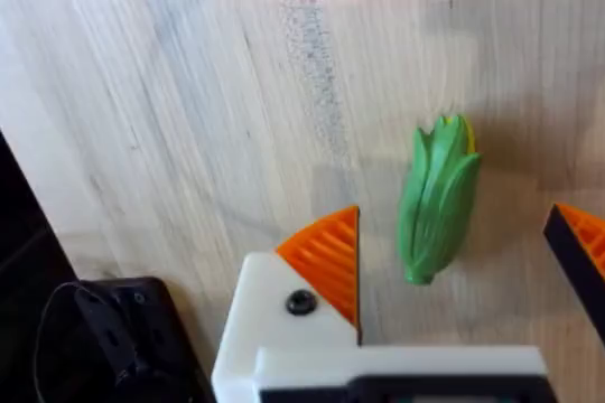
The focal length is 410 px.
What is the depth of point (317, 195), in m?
0.24
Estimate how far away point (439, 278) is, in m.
0.25
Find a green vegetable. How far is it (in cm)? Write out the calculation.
Position in the image: (437, 199)
Opposite edges: (422, 284), (451, 116)
Span in pixels = √((451 - 422)² + (284 - 116)²) = 170 px
Real span ≈ 8.9 cm
Depth = focal length · real span / span in pixels = 410 · 8.9 / 170 = 21.5 cm
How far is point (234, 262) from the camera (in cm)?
27.0
